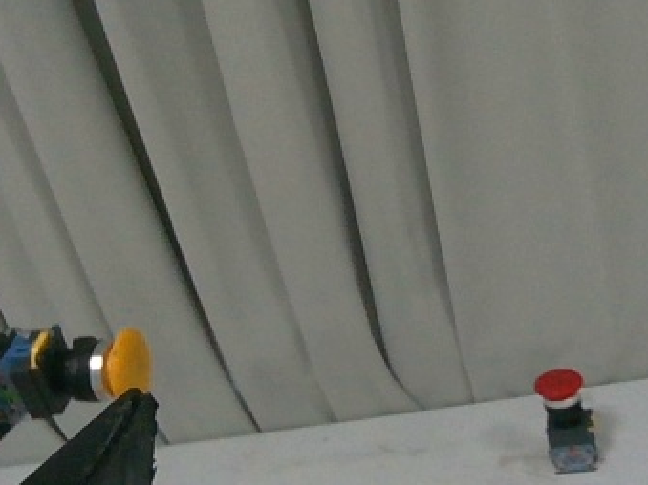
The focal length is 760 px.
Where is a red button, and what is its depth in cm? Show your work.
Position in the image: (555, 384)
Opposite edges: (534, 385), (582, 385)
Apparent size = 582 - 534 = 48 px
Physical size ~ 3.6 cm
Depth = focal length * physical size / apparent size = 760 * 3.6 / 48 = 57.0 cm
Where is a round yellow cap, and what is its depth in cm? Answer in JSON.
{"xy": [127, 363], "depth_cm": 34.5}
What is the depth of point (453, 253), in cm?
65.0
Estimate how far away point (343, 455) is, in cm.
70.0
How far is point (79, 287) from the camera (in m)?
0.747
